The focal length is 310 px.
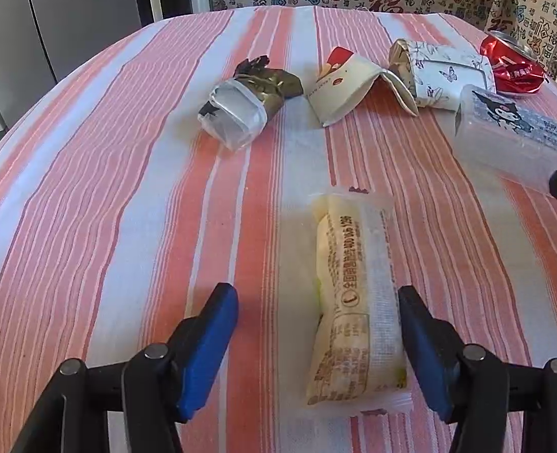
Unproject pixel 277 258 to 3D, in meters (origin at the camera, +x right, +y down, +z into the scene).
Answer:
(-0.001, 0.014, 0.136)

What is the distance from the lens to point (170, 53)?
0.887 ft

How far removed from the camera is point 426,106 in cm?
19.4

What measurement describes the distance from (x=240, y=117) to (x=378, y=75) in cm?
8.7

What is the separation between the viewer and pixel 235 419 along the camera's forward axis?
98 mm

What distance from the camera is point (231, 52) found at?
26.3 cm

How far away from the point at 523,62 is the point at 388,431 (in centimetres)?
29.7

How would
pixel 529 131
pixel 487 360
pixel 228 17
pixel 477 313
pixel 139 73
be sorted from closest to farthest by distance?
pixel 487 360, pixel 477 313, pixel 529 131, pixel 139 73, pixel 228 17

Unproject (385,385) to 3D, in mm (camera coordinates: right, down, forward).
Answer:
(32, 50, 83)

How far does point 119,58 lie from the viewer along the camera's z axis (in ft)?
0.91

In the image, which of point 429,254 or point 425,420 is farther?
point 429,254

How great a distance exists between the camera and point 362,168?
16.6cm

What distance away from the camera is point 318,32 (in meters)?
0.29

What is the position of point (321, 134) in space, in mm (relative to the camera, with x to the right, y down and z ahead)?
(26, -56, 185)

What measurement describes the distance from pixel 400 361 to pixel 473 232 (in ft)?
0.29

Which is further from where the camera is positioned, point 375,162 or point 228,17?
point 228,17

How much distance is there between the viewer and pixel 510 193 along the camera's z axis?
0.498 feet

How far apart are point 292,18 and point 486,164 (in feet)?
0.96

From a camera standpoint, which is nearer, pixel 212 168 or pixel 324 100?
pixel 212 168

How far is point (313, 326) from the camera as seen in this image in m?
0.12

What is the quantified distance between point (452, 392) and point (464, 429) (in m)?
0.01

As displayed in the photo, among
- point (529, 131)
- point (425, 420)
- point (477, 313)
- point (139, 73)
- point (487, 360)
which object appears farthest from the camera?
point (139, 73)

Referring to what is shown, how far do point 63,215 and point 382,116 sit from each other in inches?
8.49
